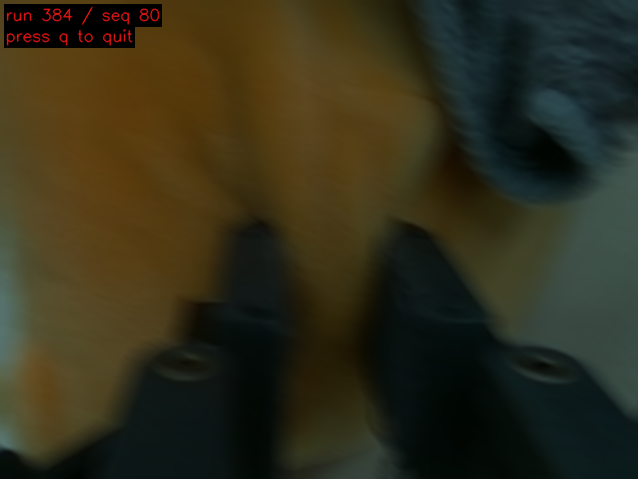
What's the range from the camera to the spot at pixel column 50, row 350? roughly 0.111 metres
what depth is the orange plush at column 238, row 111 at roughly 0.097 metres
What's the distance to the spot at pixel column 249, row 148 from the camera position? roughly 0.097 metres
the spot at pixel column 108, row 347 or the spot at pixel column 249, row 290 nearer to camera the spot at pixel column 249, row 290
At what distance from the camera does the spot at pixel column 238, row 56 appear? roughly 0.096 metres
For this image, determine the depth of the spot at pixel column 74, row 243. roughly 0.107 metres
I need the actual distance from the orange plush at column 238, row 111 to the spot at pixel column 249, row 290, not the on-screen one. roughly 0.031 metres
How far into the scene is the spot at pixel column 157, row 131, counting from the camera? roughly 0.103 metres
